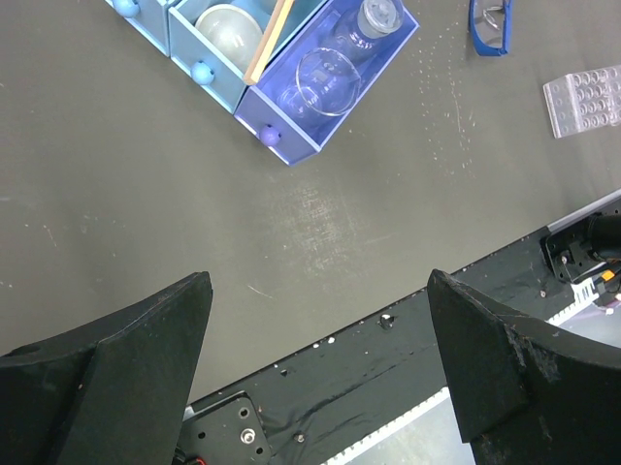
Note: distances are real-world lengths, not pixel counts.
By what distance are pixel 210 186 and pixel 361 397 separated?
0.263 metres

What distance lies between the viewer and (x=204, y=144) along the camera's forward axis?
1.147 feet

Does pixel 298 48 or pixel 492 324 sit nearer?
pixel 492 324

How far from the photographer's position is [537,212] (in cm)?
49.9

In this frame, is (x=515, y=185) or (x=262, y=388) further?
(x=515, y=185)

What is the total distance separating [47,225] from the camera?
0.303m

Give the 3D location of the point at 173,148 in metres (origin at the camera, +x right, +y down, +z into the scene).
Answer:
(-0.128, -0.076, 0.340)

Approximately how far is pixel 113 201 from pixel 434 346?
360 mm

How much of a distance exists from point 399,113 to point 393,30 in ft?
0.398

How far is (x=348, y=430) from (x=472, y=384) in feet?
1.064

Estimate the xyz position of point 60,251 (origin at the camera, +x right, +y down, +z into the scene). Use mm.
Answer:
(-208, 15, 306)

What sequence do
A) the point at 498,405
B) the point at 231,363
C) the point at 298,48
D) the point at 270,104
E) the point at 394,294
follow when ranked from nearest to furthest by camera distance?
the point at 498,405, the point at 270,104, the point at 231,363, the point at 298,48, the point at 394,294

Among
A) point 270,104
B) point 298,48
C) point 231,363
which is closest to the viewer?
point 270,104

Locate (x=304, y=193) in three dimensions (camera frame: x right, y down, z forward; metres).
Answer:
(-0.011, -0.040, 0.383)

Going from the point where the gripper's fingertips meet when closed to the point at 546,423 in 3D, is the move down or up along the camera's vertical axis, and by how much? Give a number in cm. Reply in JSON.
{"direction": "down", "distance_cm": 1.7}

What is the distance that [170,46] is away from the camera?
0.319 metres

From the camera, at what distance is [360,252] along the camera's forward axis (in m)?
0.404

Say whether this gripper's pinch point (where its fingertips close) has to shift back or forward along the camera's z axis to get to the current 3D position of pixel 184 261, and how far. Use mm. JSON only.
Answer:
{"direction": "forward", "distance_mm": 192}

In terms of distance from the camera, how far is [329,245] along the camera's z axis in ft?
1.285

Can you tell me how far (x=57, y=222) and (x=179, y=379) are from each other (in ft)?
0.848

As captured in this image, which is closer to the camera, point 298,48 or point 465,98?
point 298,48

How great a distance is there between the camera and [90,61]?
31.8cm

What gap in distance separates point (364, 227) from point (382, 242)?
1.10 inches

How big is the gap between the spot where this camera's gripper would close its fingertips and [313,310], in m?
0.241

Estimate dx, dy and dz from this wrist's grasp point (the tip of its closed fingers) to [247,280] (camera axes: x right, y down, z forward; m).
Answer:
(-0.065, 0.026, 0.211)

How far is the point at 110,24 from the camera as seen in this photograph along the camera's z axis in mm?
324

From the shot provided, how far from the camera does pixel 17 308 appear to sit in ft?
0.968
